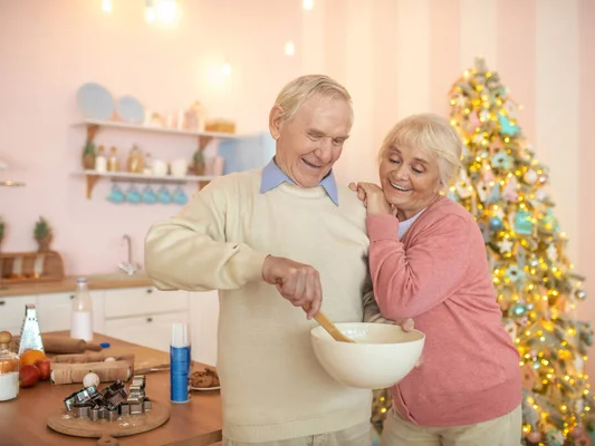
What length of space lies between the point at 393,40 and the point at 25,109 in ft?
8.80

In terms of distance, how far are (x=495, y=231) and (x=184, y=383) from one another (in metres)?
1.94

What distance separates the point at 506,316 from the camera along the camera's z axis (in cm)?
307

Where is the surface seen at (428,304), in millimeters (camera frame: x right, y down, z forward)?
(280, 176, 1352)

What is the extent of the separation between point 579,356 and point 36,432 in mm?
2618

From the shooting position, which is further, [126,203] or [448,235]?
[126,203]

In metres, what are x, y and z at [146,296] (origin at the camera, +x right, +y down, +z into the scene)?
(-0.96, 0.47, 4.06)

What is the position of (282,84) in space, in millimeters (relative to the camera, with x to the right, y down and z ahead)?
(-125, -1201, 5471)

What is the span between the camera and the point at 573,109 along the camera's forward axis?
3.87m

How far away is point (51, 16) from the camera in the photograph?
4233 millimetres

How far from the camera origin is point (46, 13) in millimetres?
4214

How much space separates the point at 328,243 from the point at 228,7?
4210 mm

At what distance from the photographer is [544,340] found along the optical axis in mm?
3000

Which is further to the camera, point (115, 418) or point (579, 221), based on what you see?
point (579, 221)

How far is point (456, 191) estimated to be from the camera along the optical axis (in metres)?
3.15

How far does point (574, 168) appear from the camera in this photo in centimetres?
386

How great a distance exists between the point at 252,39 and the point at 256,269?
4440mm

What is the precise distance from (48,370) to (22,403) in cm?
23

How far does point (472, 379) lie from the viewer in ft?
4.77

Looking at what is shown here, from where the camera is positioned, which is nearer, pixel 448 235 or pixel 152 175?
pixel 448 235

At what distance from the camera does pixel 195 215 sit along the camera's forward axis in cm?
128

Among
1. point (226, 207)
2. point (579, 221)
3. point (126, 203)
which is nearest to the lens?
point (226, 207)

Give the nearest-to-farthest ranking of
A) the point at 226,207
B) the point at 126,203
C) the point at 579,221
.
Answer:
the point at 226,207, the point at 579,221, the point at 126,203
